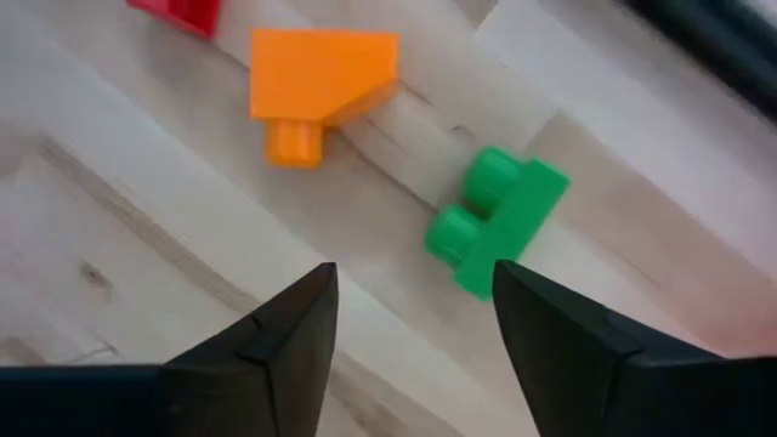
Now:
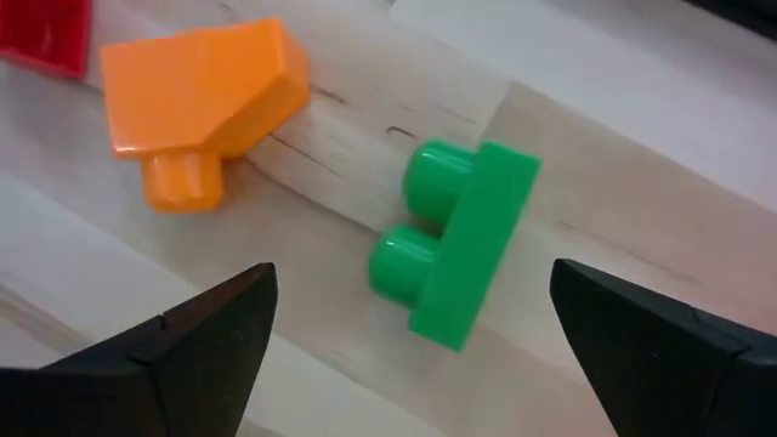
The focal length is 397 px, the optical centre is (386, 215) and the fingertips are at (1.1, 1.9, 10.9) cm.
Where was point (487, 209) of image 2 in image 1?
[526, 208]
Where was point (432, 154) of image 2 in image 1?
[491, 158]
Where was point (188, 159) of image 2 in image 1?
[302, 127]
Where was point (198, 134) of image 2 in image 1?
[319, 112]
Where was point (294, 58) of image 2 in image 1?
[398, 64]
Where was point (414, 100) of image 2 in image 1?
[480, 107]
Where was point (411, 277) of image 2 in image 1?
[459, 247]
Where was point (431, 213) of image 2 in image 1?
[482, 202]
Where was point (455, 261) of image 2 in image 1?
[494, 242]
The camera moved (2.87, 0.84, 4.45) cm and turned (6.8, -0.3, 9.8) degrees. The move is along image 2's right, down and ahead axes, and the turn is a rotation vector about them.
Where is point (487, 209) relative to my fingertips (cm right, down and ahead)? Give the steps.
Same point in image 1: (526, 208)
Lens distortion: small
With the camera's turn undone = (526, 208) rotated by (-6.8, 0.3, -9.8) degrees = (529, 231)
Shift in x = 529 − 487 = 42 px
Pixels from centre = 529 − 386 = 143 px
Depth = (focal length × move right − pixels from centre × move ahead) ÷ shift = (397 × 2.87 − 143 × 4.45) ÷ 42 = (1139.39 − 636.35) ÷ 42 = 503.04 ÷ 42 = 12.0 cm
Right of the camera = (x − centre x) × depth ÷ focal length = (487 − 386) × 12.0 ÷ 397 = 3.1 cm
Down from the camera = (y − centre y) × depth ÷ focal length = (209 − 215) × 12.0 ÷ 397 = -0.2 cm
From the fingertips = (right, down, depth) − fingertips = (3.1, -0.2, 12.0) − (1.1, 1.9, 10.9) = (2.0, -2.1, 1.1) cm
If I closed now, would that point be between the fingertips? no
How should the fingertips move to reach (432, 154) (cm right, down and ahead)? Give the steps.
Same point in image 1: (491, 158)
Lens distortion: small
With the camera's turn undone = (491, 158) rotated by (-6.8, 0.3, -9.8) degrees = (485, 188)
Shift in x = 485 − 432 = 53 px
Pixels from centre = 485 − 386 = 99 px
Depth = (focal length × move right − pixels from centre × move ahead) ÷ shift = (397 × 2.87 − 99 × 4.45) ÷ 53 = (1139.39 − 440.55) ÷ 53 = 698.84 ÷ 53 = 13.2 cm
Right of the camera = (x − centre x) × depth ÷ focal length = (432 − 386) × 13.2 ÷ 397 = 1.5 cm
Down from the camera = (y − centre y) × depth ÷ focal length = (154 − 215) × 13.2 ÷ 397 = -2.0 cm
From the fingertips = (right, down, depth) − fingertips = (1.5, -2.0, 13.2) − (1.1, 1.9, 10.9) = (0.4, -3.9, 2.3) cm
If I closed now, would that point be between the fingertips? no
